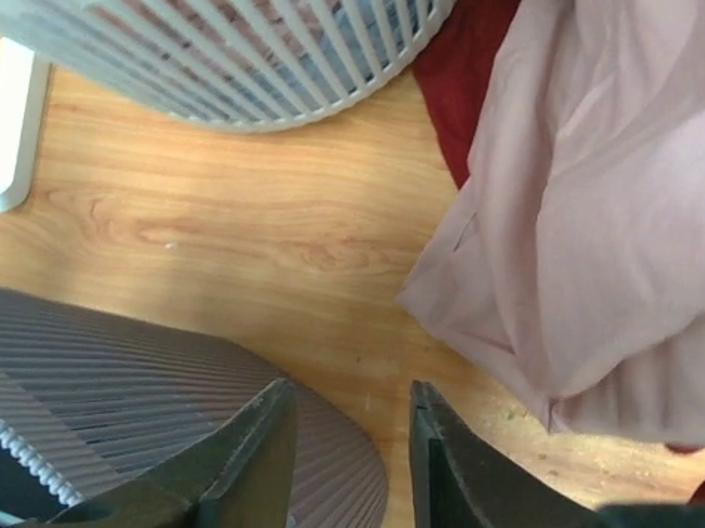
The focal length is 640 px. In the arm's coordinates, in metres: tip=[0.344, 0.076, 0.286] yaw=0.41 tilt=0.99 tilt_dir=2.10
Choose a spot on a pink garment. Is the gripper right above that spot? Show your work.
Pink garment: at (704, 183)
Going straight down, the gripper lands at: (447, 389)
Gap right in the image ≈ 0.067 m
Gap up in the image ≈ 0.033 m
Image right, in the arm's axes = (cos(yaw), sin(yaw)) = (cos(0.41), sin(0.41)) = (0.917, 0.399)
Image up, in the arm's axes = (-sin(yaw), cos(yaw)) = (-0.399, 0.917)
Move = gap right * image right + gap up * image up = 0.067 * (0.917, 0.399) + 0.033 * (-0.399, 0.917) = (0.048, 0.057) m
Target = tip + move = (0.344, 0.076) + (0.048, 0.057) = (0.392, 0.133) m
Length of the move = sqrt(0.048^2 + 0.057^2) = 0.075 m
Lined up (within 0.02 m)? 0.075 >= 0.02, so no
